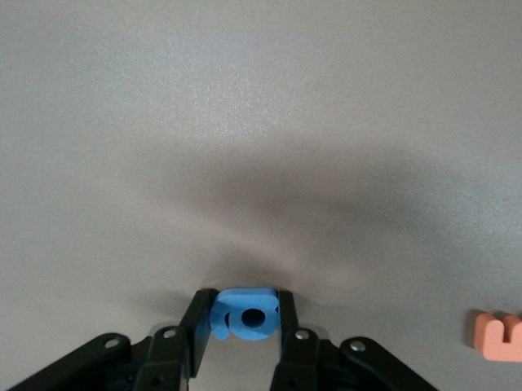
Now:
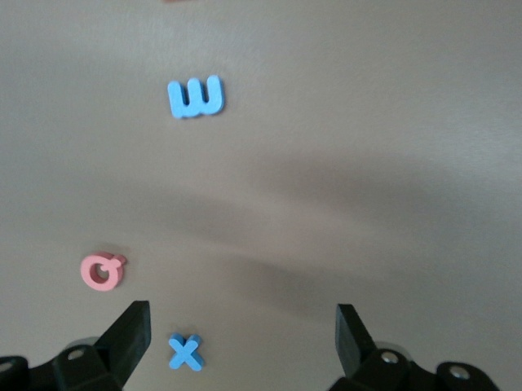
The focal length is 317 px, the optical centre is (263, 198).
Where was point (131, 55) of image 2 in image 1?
out of view
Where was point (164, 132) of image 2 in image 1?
out of view
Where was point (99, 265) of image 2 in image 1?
out of view
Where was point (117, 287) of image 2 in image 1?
out of view
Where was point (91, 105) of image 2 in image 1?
out of view
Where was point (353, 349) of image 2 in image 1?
on the gripper
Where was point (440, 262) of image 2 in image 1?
out of view
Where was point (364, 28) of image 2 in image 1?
out of view
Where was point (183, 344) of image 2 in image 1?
out of view
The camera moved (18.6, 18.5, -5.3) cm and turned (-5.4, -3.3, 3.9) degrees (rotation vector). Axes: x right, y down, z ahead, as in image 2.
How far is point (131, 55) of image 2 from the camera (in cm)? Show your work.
Match in image 1: out of view, so can't triangulate
Depth by eye ≈ 21.9 cm
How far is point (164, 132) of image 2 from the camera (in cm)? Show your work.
Match in image 1: out of view, so can't triangulate
Depth by eye ≈ 23.0 cm
